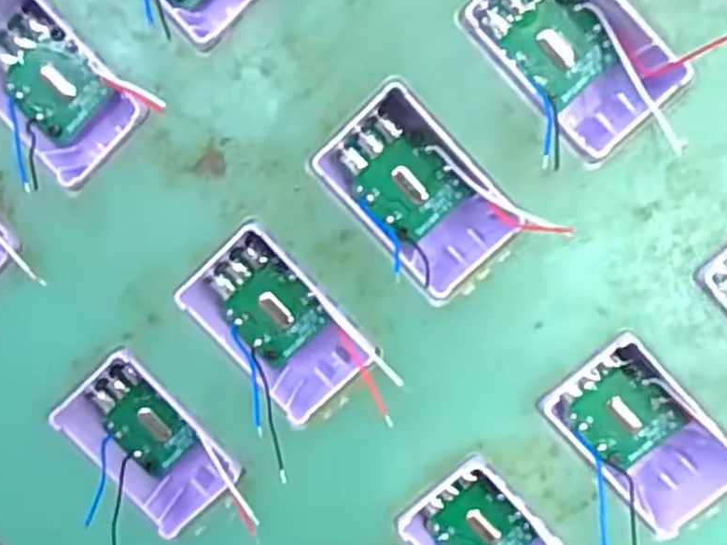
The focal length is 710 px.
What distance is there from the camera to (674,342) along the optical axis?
0.12 meters

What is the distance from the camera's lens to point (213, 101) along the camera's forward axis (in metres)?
0.11

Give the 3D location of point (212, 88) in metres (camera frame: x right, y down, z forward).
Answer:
(-0.024, -0.030, 0.112)

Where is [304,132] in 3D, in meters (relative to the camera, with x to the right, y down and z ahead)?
(-0.010, -0.023, 0.114)

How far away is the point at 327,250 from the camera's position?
0.12 meters

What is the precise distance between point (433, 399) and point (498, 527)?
0.03m

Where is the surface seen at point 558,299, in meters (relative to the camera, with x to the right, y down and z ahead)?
(0.031, 0.004, 0.117)

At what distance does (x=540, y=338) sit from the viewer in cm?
11.8

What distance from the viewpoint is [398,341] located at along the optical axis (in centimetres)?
11.8

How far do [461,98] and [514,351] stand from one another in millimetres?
42

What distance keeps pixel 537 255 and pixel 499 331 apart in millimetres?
14

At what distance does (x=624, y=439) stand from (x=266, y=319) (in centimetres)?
6.7

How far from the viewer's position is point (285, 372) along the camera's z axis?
128 mm

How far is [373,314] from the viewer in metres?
0.12

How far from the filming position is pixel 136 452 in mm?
128

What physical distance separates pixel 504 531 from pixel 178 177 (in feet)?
0.28

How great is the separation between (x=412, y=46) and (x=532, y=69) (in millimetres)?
21

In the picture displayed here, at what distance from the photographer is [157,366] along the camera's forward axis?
119 mm
